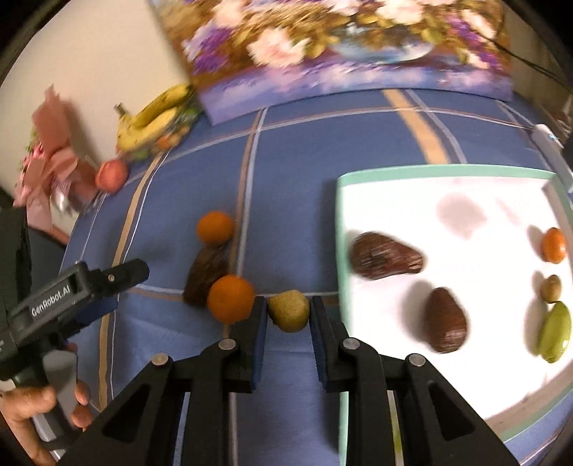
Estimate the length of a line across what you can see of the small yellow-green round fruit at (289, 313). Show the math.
Actual size ≈ 2.4 cm
Opposite edges: (287, 290), (291, 332)
Size in pixels = √((291 − 287)² + (332 − 290)²) = 42 px
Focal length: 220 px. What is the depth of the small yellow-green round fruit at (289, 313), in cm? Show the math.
Distance from the camera = focal length × actual size ÷ size in pixels = 220 × 2.4 ÷ 42 = 12.6 cm
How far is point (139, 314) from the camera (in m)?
0.215
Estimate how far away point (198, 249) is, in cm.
22.4
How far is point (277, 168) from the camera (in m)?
0.235
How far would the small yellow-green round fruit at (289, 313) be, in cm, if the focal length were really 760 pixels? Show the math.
Distance from the camera = focal length × actual size ÷ size in pixels = 760 × 2.4 ÷ 42 = 43.4 cm
